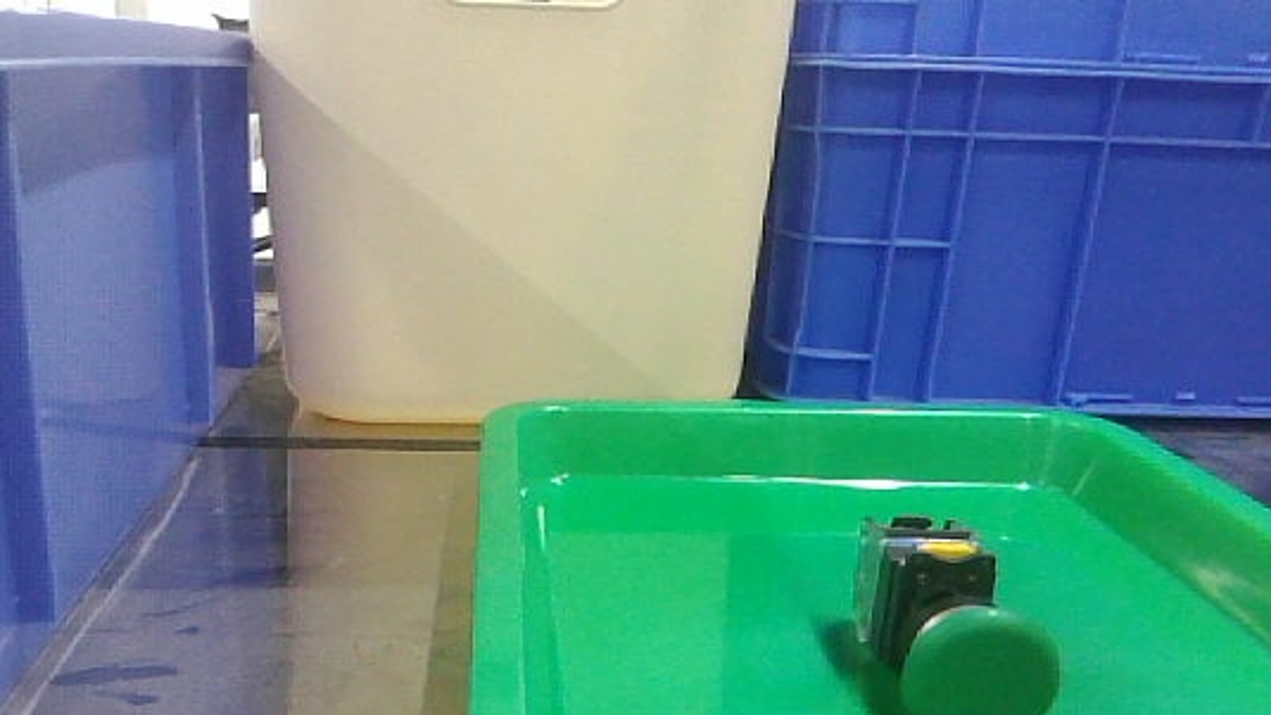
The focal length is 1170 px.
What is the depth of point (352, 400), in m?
0.55
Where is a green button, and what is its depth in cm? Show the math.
Location: (984, 666)
Edge pixels: (915, 643), (1047, 709)
Span in pixels = √((1047 − 915)² + (709 − 643)²) = 148 px
Real span ≈ 3.6 cm
Distance from the camera = focal length × real span / span in pixels = 1170 × 3.6 / 148 = 28.5 cm
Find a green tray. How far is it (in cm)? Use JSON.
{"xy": [668, 568], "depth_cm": 40.3}
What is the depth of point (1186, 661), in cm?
34.8
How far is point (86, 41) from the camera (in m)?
0.31
